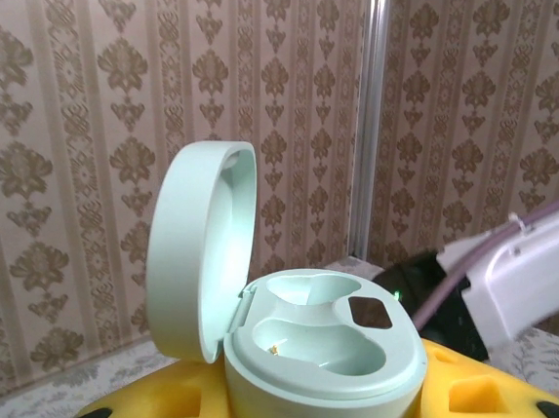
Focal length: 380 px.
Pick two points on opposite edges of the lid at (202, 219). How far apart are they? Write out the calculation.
Physical size ≈ 3.8 cm
Edge pixels: (185, 359), (213, 141)
Size in pixels = √((213 - 185)² + (359 - 141)²) = 220 px
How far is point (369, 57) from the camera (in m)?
0.894
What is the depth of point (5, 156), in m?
0.469
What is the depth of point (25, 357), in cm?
54.0
